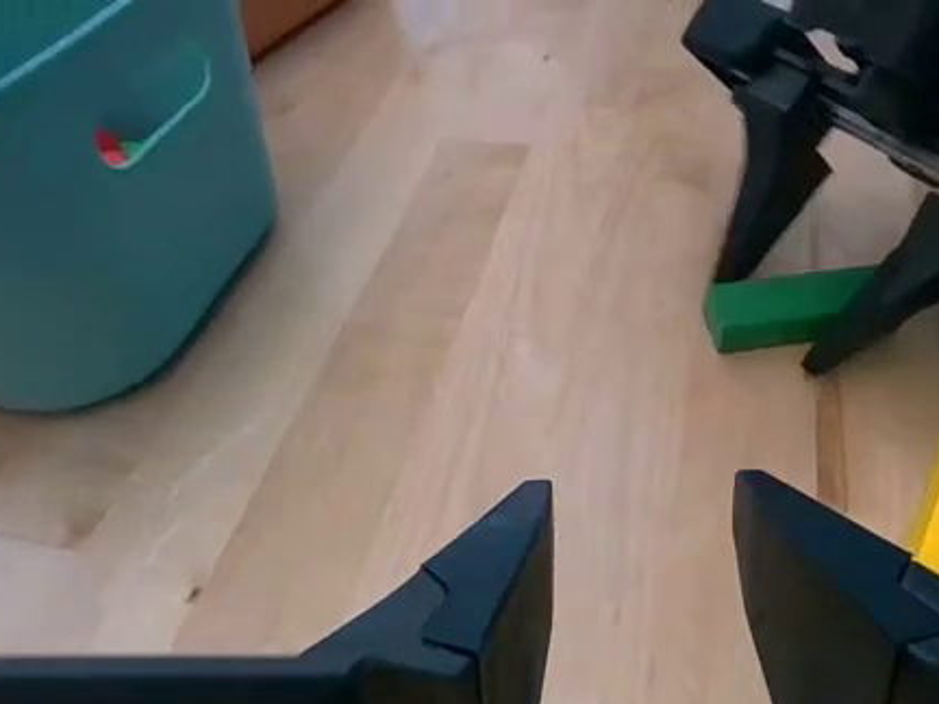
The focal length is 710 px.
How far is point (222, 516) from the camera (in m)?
0.231
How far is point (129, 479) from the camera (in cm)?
24.1
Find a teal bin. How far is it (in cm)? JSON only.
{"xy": [55, 248], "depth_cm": 21.0}
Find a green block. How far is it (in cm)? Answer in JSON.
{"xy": [774, 311], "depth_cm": 26.6}
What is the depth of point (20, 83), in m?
0.179
